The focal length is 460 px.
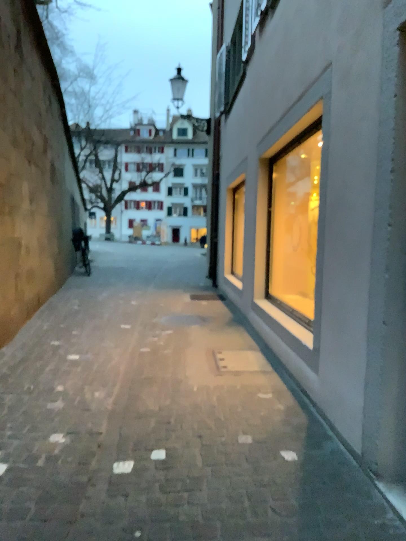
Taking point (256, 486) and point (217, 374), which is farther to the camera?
point (217, 374)

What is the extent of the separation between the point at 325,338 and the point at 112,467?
4.72 ft

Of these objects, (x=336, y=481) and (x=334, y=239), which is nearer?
(x=336, y=481)

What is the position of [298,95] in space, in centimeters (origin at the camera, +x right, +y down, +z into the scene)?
(75, -132, 355)

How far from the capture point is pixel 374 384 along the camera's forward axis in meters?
2.15

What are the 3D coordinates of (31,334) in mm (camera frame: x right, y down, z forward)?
(-1748, 711, 4668)

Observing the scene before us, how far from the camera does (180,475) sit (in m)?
2.23

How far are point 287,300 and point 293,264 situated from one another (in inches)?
15.2

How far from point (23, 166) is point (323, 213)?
352 cm

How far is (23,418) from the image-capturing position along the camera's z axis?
282cm

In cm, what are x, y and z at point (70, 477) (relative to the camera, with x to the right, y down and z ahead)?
(-64, 103, 221)

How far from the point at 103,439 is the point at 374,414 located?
1476 millimetres

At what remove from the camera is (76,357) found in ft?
13.3

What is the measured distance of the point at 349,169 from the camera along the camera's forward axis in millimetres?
2510

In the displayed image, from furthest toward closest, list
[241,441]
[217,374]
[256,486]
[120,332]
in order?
[120,332]
[217,374]
[241,441]
[256,486]

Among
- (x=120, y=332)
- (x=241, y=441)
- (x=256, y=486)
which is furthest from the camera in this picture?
(x=120, y=332)

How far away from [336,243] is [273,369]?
5.23ft

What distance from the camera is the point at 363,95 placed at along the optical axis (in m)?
2.30

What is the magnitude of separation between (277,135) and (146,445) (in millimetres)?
2989

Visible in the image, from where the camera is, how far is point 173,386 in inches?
135

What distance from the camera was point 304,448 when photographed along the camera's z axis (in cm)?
247

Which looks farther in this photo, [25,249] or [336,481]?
[25,249]

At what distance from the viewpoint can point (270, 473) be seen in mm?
2232
